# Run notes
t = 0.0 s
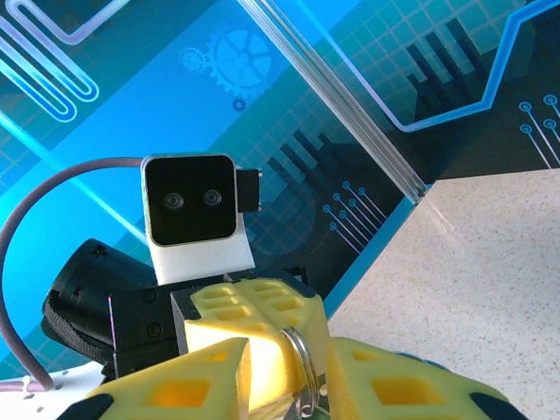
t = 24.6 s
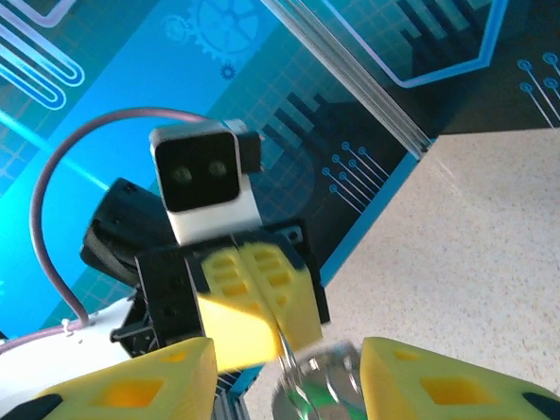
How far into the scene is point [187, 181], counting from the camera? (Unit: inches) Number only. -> 7.6
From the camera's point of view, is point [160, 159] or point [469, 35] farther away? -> point [469, 35]
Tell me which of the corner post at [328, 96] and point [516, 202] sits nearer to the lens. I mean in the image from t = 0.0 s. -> point [516, 202]
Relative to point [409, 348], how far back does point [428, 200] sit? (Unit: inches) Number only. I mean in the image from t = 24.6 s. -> 24.3
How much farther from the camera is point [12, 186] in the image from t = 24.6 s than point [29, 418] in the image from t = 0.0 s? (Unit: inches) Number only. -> 15.7
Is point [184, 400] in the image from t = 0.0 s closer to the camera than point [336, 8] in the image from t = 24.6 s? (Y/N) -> Y.
